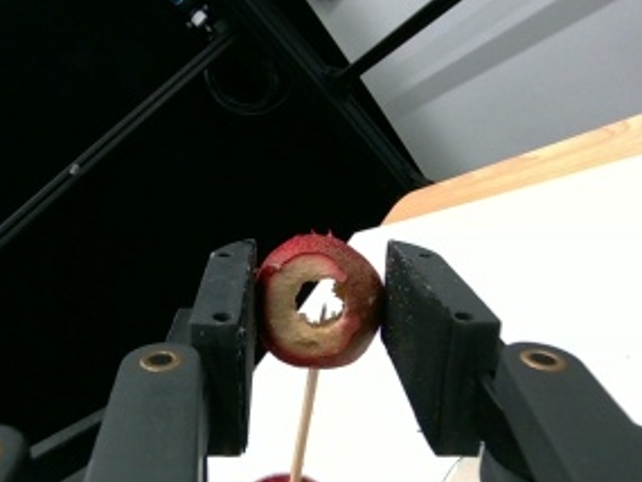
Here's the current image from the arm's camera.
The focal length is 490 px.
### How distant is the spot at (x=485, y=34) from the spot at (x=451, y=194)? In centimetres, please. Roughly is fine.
110

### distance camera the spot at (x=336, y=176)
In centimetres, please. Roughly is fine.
153

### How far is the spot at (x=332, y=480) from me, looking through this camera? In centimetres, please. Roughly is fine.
33

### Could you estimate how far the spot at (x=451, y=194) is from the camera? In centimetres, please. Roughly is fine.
57

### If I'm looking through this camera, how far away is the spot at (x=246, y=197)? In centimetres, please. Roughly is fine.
137

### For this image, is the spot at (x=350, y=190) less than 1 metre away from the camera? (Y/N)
N

